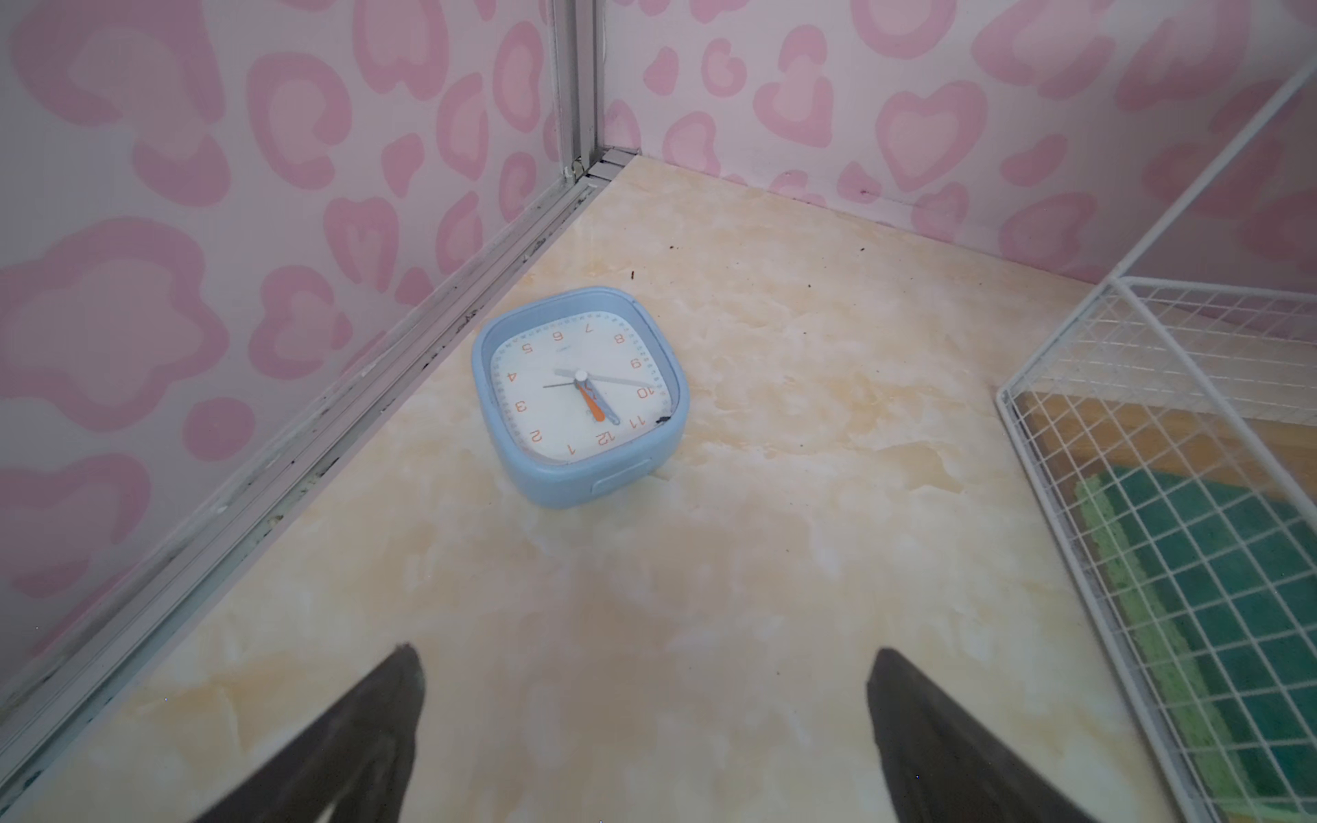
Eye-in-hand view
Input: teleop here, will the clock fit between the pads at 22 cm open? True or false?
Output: True
